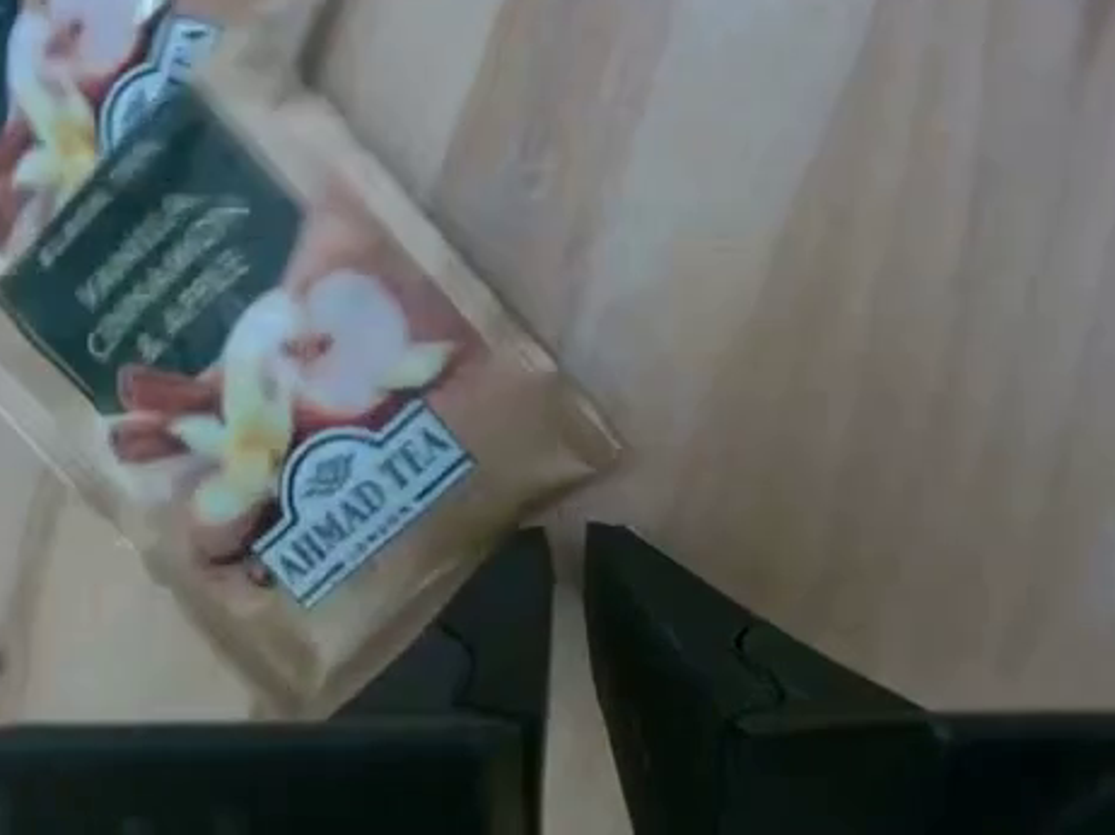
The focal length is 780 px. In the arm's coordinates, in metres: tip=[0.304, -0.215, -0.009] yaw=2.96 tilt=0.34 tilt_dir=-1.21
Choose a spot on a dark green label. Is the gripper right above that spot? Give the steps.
Dark green label: pixel (129, 290)
Where the gripper would land: (559, 544)
Offset right in the image ≈ -0.063 m
Offset up in the image ≈ 0.036 m
Image right, in the arm's axes = (cos(yaw), sin(yaw)) = (cos(2.96), sin(2.96)) = (-0.984, 0.181)
Image up, in the arm's axes = (-sin(yaw), cos(yaw)) = (-0.181, -0.984)
Move = offset right × image right + offset up × image up = -0.063 × (-0.984, 0.181) + 0.036 × (-0.181, -0.984) = (0.055, -0.047) m
Goal = tip + move = (0.304, -0.215) + (0.055, -0.047) = (0.359, -0.262) m
Distance to move = √(0.055² + (-0.047)²) = 0.072 m
Lined up (within 0.02 m)? 0.072 ≥ 0.02, so no
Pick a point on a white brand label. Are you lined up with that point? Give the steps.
White brand label: pixel (365, 476)
Where the gripper would land: (559, 544)
Offset right in the image ≈ -0.027 m
Offset up in the image ≈ 0.009 m
Image right, in the arm's axes = (cos(yaw), sin(yaw)) = (cos(2.96), sin(2.96)) = (-0.984, 0.181)
Image up, in the arm's axes = (-sin(yaw), cos(yaw)) = (-0.181, -0.984)
Move = offset right × image right + offset up × image up = -0.027 × (-0.984, 0.181) + 0.009 × (-0.181, -0.984) = (0.025, -0.014) m
Goal = tip + move = (0.304, -0.215) + (0.025, -0.014) = (0.329, -0.229) m
Distance to move = √(0.025² + (-0.014)²) = 0.029 m
Lined up (within 0.02 m)? 0.029 ≥ 0.02, so no
